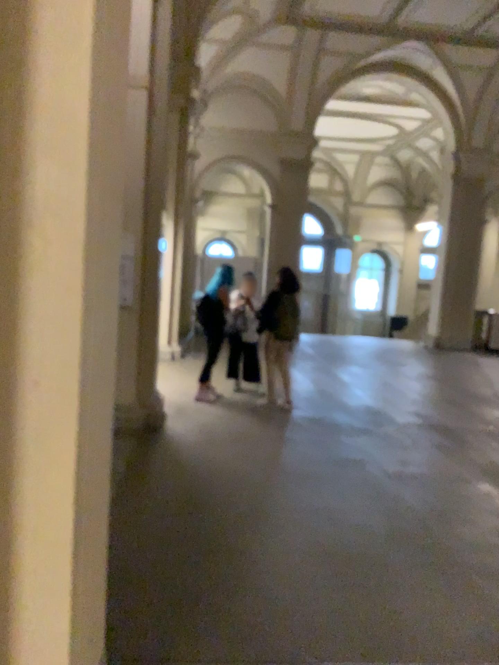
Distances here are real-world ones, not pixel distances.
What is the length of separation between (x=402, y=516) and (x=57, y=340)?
3.11 metres

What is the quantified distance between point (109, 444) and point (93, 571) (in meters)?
0.38

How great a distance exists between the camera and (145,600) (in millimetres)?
2615

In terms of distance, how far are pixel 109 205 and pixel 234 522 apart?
2482mm

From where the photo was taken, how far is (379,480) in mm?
4371

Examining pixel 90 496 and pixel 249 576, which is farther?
pixel 249 576

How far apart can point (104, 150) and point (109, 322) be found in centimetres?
51

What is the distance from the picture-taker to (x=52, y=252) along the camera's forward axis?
1261mm

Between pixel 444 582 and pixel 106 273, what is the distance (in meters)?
2.47

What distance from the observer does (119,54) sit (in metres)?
1.50

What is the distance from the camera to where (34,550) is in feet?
4.37

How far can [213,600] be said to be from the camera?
2648mm

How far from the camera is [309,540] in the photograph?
3.32 metres

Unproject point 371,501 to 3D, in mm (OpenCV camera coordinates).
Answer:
(852, 1203, 3967)

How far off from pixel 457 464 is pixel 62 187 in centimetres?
446

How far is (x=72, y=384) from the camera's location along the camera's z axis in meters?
1.28

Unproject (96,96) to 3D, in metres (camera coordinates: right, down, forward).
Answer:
(-0.36, -0.54, 1.30)

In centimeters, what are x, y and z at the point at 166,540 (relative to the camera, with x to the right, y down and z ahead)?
(-48, 119, 319)

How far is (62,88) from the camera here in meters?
1.23
